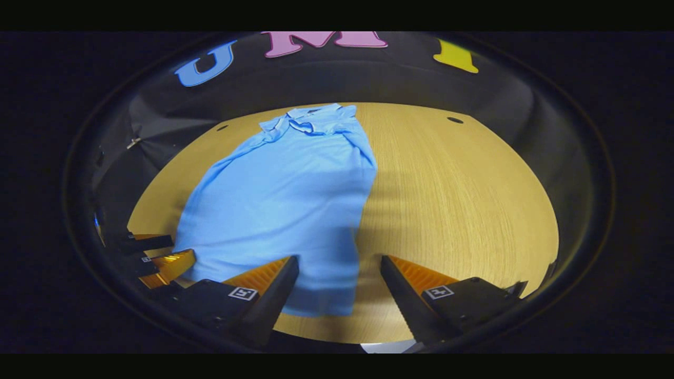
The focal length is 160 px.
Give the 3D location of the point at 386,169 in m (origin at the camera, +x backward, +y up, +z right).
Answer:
(-0.226, 0.056, 0.073)

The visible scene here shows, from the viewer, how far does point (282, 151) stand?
276mm

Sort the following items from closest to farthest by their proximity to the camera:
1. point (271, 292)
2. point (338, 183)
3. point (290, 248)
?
1. point (271, 292)
2. point (290, 248)
3. point (338, 183)

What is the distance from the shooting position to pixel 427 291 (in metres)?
0.069

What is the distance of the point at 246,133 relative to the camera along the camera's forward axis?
0.393 metres

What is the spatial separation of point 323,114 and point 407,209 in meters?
0.380

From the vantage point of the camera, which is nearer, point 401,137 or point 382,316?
point 382,316

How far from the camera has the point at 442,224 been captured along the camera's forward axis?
6.31 inches

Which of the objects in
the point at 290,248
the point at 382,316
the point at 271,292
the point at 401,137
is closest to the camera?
the point at 271,292

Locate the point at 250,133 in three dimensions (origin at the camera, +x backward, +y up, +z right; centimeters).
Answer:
(-38.5, 23.9, -26.6)

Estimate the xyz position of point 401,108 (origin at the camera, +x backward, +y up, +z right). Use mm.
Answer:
(-410, 359, 217)

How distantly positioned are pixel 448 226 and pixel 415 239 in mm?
54

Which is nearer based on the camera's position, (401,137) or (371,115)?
(401,137)

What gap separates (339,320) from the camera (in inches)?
4.31

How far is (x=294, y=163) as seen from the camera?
249 millimetres

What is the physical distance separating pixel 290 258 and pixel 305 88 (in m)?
0.638

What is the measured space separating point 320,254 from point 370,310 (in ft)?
0.283

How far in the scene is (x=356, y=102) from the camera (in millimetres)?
471

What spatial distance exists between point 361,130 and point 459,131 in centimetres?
33.2

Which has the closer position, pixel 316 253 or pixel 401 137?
pixel 316 253

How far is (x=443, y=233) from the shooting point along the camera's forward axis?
6.03 inches

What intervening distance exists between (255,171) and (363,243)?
220 mm

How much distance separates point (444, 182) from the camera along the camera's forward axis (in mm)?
201
